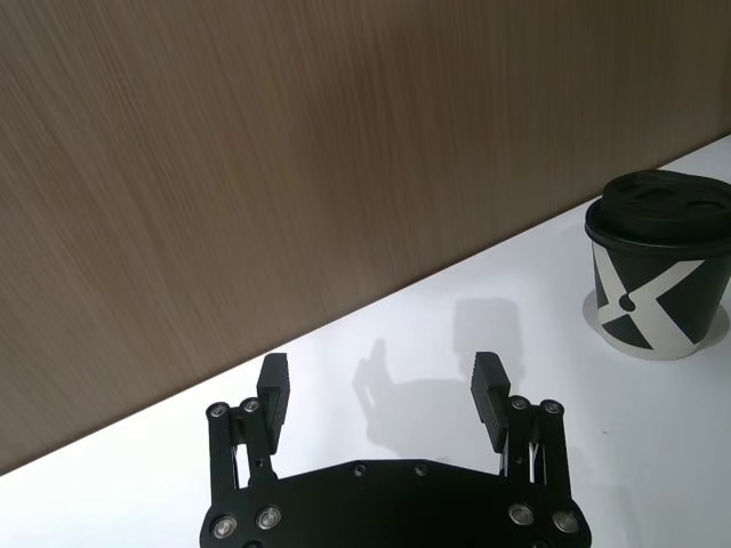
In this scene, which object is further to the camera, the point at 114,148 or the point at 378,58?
the point at 378,58

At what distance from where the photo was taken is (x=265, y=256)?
0.370 m

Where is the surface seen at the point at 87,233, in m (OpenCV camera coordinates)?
(-0.189, -0.029, 0.304)

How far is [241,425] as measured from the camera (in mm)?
149

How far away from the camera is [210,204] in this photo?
1.089 ft

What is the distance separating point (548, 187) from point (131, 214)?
0.408 m

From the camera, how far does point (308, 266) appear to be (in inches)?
15.42

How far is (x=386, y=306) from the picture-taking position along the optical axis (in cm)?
42.8

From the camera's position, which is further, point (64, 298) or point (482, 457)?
point (64, 298)

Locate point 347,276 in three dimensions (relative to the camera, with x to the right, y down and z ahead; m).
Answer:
(-0.015, 0.001, 0.415)

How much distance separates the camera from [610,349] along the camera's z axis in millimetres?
305

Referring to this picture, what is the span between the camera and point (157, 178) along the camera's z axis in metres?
0.309

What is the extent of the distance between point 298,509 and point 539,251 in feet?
1.311

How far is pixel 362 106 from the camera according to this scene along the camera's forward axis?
35.4 cm

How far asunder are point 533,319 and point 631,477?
0.150m

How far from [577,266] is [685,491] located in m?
0.231

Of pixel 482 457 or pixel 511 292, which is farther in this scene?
pixel 511 292

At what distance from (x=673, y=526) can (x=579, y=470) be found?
43 mm

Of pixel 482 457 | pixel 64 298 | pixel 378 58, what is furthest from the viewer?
pixel 378 58

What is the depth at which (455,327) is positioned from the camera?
1.226 ft

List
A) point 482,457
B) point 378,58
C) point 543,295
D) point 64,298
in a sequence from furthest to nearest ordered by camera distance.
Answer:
1. point 543,295
2. point 378,58
3. point 64,298
4. point 482,457

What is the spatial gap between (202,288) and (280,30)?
19.9 centimetres

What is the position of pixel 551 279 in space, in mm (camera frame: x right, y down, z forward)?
(167, 3, 402)
